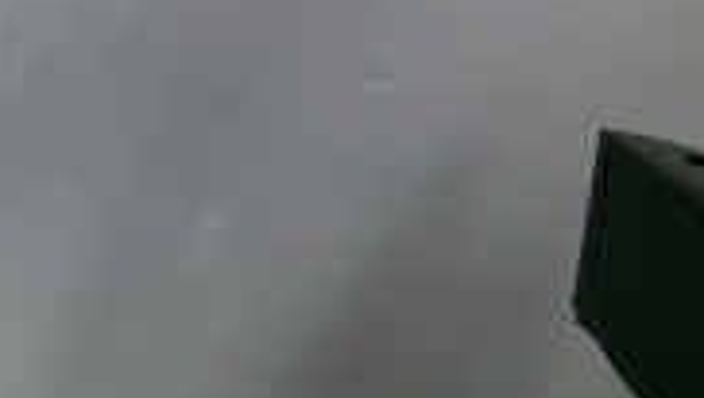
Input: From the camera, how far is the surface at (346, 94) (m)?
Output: Approx. 0.143 meters.
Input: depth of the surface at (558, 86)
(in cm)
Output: Approx. 14.1 centimeters.
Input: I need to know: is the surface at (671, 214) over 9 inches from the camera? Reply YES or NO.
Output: NO.
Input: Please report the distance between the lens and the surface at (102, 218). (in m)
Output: Approx. 0.152 meters.
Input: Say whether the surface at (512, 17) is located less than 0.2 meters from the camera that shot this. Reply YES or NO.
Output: YES.
